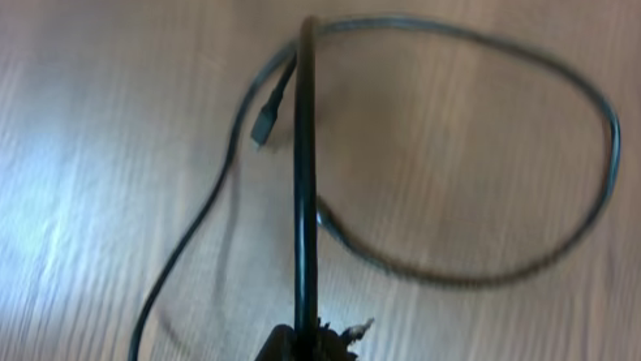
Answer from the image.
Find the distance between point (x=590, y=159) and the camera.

285 mm.

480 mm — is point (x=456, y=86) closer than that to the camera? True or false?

True.

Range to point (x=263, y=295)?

271 mm.

